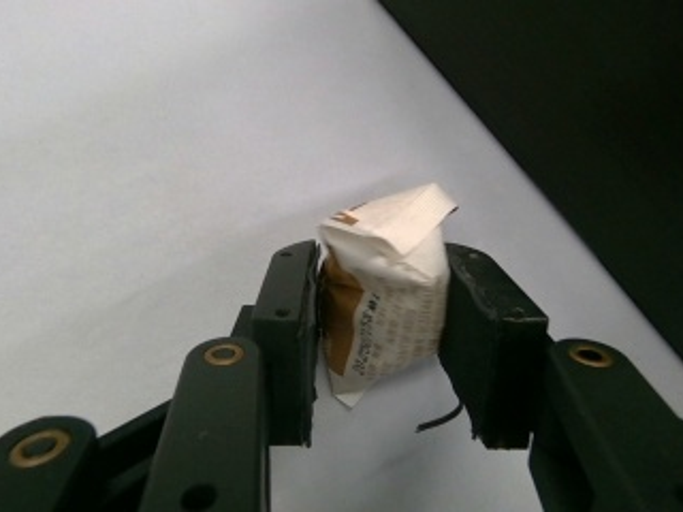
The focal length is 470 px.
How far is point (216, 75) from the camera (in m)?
0.130
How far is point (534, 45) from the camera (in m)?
0.101
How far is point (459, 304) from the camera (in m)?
0.080
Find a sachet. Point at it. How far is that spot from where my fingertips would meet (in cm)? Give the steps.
Where the fingertips would meet: at (376, 287), depth ≈ 11.4 cm
Sachet: at (385, 310), depth ≈ 8.3 cm
Forward = object depth - fingertip depth = 8.3 - 11.4 = -3.1 cm
Right of the fingertips ≈ -0.1 cm
Down from the fingertips ≈ 0.2 cm
Total distance = sqrt(forward^2 + right^2 + down^2) = sqrt((-3.1)^2 + (-0.1)^2 + 0.2^2) = 3.1 cm
